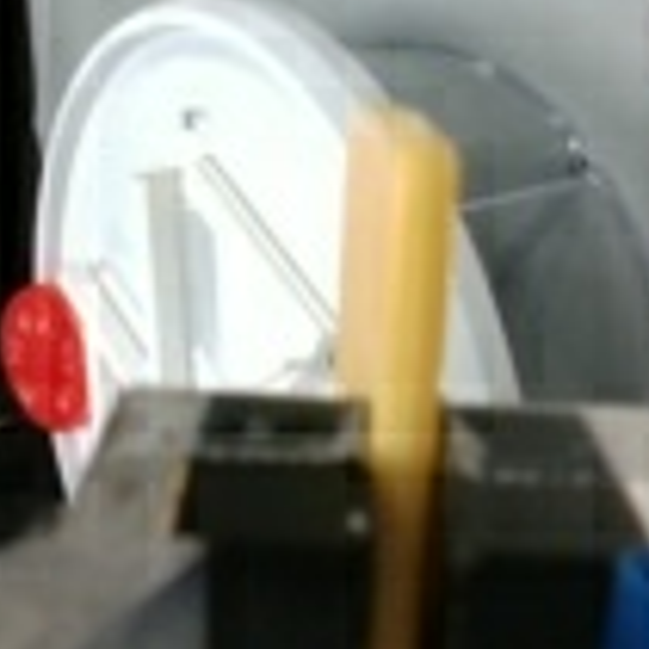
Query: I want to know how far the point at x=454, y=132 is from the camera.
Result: 278 millimeters
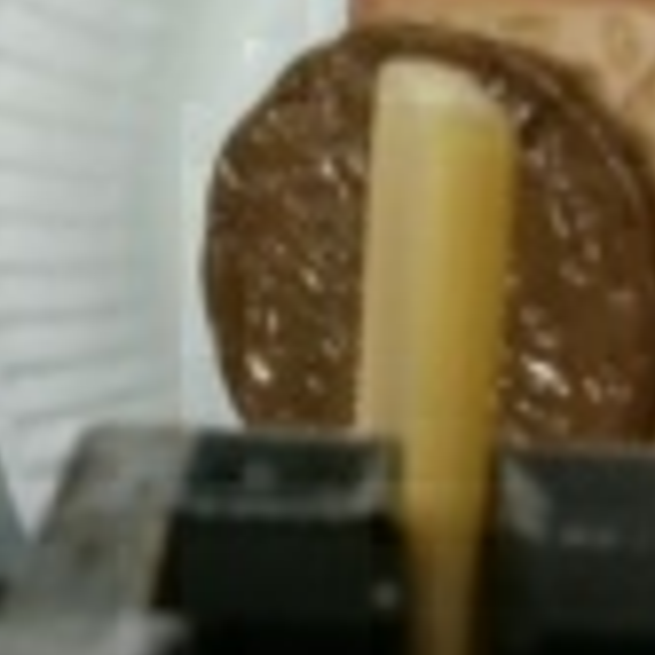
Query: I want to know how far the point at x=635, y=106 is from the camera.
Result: 141 millimeters
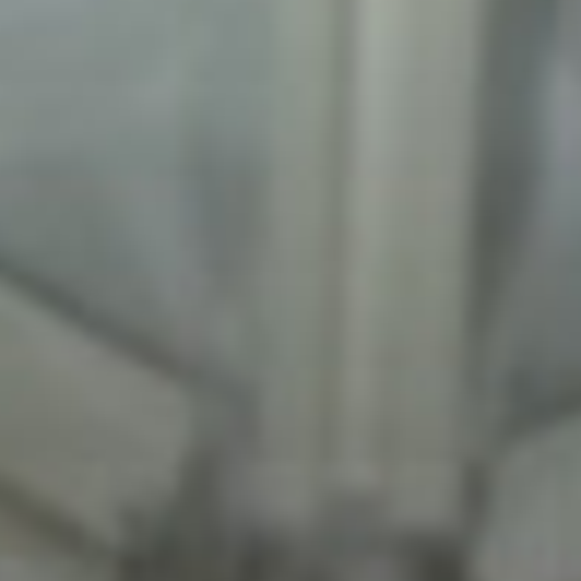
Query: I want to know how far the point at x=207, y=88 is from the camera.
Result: 79 millimeters
